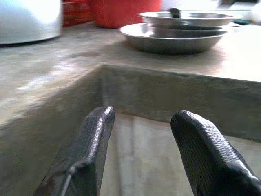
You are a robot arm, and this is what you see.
How far off is the point at (29, 45) from whoever took this picture in centimetres?
Its depth is about 33.2 cm.
Estimate the camera's range to the point at (144, 185). (Unit: centimetres)
37.8 cm, roughly.
Depth estimate for the point at (174, 100), please. (Unit: centimetres)
It's 20.9 cm away.
What is the depth value of the point at (33, 173) in centimetres?
The point at (33, 173) sits about 14.2 cm away.
Which one is less deep in the scene, the point at (146, 124) or the point at (41, 8)?
The point at (146, 124) is closer to the camera.
Not the pixel distance, the real one: how far is the point at (29, 45) from the point at (144, 185) in centimetres?
Approximately 39.0 cm.
How far is the point at (23, 41) from where the picture was taken in centimetres?
Depth: 32.2 cm.
